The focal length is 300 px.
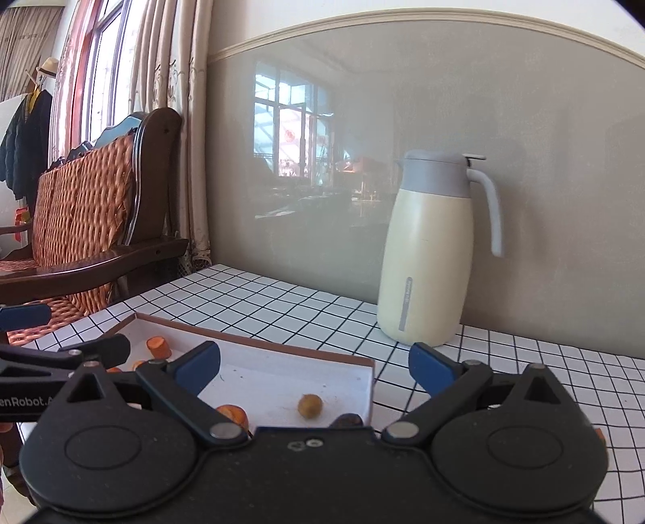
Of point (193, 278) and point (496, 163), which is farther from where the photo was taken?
point (193, 278)

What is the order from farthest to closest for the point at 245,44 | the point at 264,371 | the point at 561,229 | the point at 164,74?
the point at 164,74, the point at 245,44, the point at 561,229, the point at 264,371

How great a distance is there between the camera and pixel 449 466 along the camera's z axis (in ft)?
0.143

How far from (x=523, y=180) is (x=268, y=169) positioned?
0.515 m

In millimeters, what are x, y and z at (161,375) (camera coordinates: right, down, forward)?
(-45, 30, 77)

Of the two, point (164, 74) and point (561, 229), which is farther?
point (164, 74)

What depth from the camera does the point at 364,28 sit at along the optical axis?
43.6 centimetres

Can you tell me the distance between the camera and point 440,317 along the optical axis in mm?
395

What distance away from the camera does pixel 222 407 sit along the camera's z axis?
0.862 ft

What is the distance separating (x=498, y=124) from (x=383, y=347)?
0.410 meters

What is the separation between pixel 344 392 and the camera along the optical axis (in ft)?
1.057

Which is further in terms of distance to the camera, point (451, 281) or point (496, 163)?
point (496, 163)

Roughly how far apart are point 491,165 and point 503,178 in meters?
0.030

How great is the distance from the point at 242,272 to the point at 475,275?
1.633ft

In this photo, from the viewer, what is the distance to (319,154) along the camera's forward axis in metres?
0.568

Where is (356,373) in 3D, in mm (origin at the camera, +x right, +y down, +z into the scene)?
(46, 110, 322)

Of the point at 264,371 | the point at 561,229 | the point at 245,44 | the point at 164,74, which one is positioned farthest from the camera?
the point at 164,74

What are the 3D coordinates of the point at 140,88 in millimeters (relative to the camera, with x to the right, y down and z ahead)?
(-524, -558, 662)

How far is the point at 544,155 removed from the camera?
35.9 cm

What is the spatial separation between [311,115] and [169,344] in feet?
1.616

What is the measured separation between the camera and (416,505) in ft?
0.120

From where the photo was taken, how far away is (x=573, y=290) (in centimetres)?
38.2

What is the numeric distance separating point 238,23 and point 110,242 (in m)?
0.664
